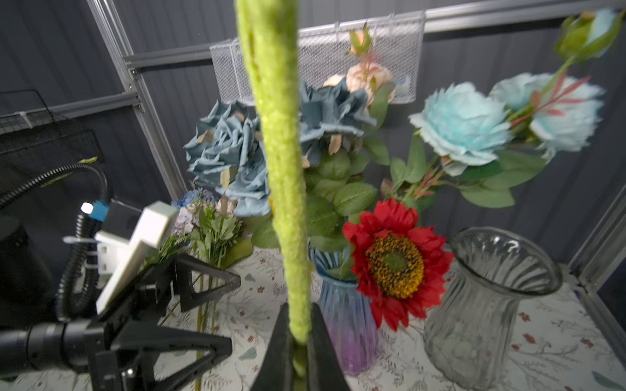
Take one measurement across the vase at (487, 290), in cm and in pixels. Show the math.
Physical size: about 22.3 cm
Edges: (437, 368), (522, 237)
Size in the image = sqrt((522 - 437)^2 + (368 - 237)^2) = 156 px
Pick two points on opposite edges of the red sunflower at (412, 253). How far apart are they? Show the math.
Physical size: about 8.3 cm
Edges: (359, 283), (443, 237)
Size in the image = sqrt((443 - 359)^2 + (283 - 237)^2) = 96 px
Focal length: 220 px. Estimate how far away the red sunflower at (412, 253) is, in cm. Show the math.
Depth = focal length * physical size / size in the image = 220 * 8.3 / 96 = 19.0 cm
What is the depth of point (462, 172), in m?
0.206
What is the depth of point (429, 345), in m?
0.358
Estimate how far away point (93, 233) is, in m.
0.195
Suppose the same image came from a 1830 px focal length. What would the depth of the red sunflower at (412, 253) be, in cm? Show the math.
Depth = focal length * physical size / size in the image = 1830 * 8.3 / 96 = 158.2 cm
